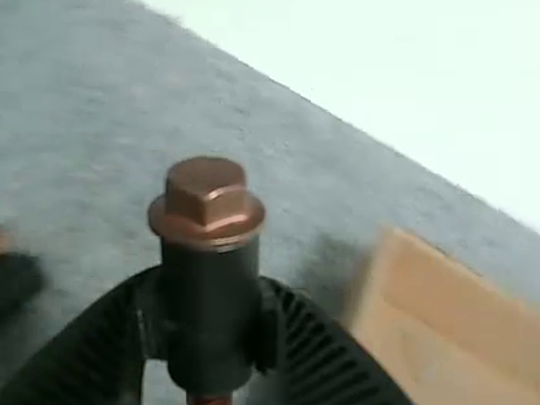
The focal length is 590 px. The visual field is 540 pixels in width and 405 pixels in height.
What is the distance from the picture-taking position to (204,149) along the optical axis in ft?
1.109

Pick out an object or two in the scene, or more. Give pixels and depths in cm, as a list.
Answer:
- matte black sleeve [206, 317]: 10.5 cm

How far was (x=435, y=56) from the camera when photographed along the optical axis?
0.407m

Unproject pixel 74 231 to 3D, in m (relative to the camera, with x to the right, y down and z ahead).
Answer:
(-0.084, 0.012, 0.249)

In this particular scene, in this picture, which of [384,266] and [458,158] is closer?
[384,266]

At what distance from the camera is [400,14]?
0.400 meters

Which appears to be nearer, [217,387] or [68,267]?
[217,387]

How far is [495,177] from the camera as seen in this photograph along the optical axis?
0.438m

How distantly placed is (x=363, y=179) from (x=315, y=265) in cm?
10.7

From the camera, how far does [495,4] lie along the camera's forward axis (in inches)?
14.96

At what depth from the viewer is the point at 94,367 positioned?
9.0 centimetres

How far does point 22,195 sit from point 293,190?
0.509 feet

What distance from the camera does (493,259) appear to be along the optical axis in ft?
1.294

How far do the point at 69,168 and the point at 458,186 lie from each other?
0.293m

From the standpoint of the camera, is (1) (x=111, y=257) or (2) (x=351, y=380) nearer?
(2) (x=351, y=380)

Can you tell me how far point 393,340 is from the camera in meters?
0.291

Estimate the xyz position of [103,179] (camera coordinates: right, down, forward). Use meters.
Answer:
(-0.081, -0.011, 0.281)

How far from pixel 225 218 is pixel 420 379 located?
0.699 ft
